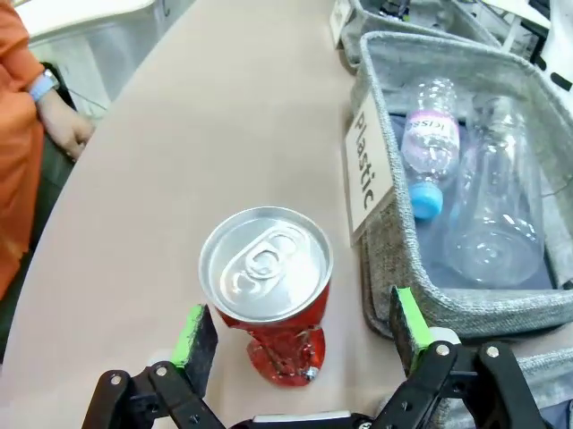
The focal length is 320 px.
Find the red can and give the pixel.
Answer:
[269,308]

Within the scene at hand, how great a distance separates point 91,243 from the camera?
0.848ft

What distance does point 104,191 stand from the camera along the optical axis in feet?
0.955

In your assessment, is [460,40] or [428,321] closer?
[428,321]

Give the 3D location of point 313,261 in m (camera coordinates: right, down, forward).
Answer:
(0.010, 0.016, 0.123)

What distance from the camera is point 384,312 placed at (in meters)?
0.203

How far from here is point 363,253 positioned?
0.252 metres

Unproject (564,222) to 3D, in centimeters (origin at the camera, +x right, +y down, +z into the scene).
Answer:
(28.4, 0.2, 24.4)

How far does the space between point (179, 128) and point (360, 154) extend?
0.661 ft

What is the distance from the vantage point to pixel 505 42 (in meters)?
1.363

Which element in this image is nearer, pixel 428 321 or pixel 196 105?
pixel 428 321

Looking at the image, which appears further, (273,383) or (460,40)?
(460,40)

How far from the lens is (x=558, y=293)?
14.0 centimetres

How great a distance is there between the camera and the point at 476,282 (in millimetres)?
232

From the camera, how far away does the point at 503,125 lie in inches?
10.30

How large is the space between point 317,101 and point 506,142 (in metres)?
0.220

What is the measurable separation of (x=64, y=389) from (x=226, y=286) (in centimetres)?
19.6

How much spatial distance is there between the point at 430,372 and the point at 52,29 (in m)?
1.052
